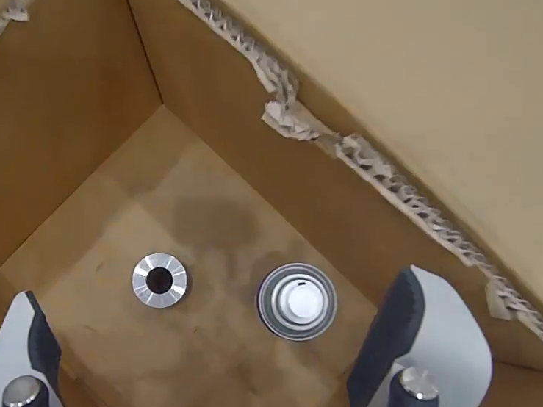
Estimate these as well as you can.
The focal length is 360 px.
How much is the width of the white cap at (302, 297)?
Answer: 3.6 cm.
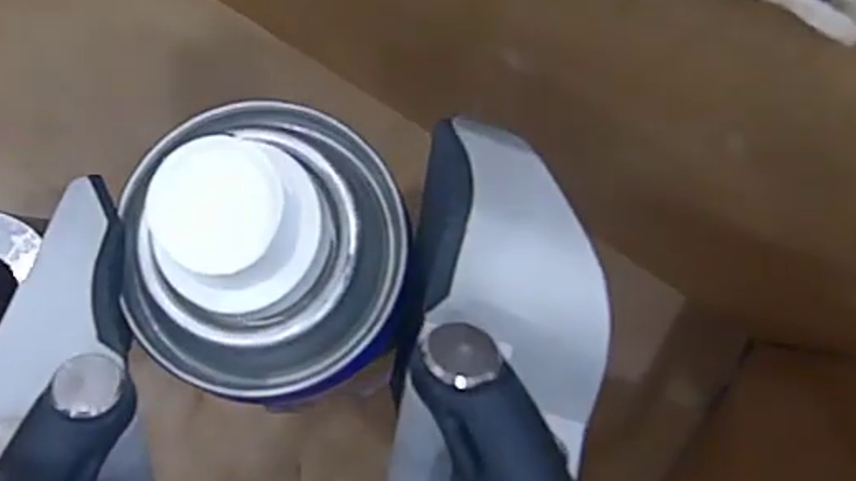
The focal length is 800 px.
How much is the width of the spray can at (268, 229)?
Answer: 3.6 cm.
